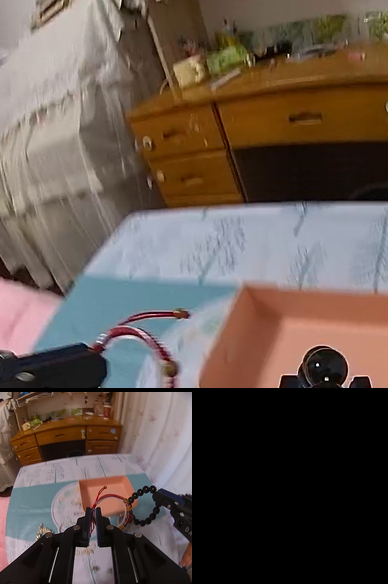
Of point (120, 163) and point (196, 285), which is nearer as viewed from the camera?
point (196, 285)

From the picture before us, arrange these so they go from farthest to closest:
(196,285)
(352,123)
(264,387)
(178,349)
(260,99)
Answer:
(260,99), (352,123), (196,285), (178,349), (264,387)

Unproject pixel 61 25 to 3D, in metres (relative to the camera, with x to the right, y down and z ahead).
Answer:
(-0.564, -0.675, 1.329)

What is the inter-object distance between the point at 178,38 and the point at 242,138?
0.59 m

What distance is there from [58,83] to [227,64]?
635mm

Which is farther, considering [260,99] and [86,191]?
[86,191]

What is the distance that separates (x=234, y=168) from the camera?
1112mm

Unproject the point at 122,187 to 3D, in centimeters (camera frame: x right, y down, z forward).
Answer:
(-26.1, -3.3, 136.0)

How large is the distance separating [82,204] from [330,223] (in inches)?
46.29

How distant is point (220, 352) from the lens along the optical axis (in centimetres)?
29.5

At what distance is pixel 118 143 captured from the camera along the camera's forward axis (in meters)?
1.34

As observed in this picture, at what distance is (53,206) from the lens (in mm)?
1564

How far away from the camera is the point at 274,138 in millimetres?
981

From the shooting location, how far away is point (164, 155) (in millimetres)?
1227

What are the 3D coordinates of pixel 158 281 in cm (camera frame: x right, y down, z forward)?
(-4.8, 11.1, 48.7)

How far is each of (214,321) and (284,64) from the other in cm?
89.4

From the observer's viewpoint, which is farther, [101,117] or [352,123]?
[101,117]

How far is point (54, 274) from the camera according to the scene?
1805mm

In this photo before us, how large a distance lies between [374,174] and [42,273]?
1.73 metres

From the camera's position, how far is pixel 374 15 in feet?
3.67

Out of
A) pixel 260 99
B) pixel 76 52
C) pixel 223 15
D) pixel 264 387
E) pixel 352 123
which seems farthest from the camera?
pixel 223 15

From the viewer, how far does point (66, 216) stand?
1.56 metres

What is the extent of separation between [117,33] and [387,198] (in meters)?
1.04
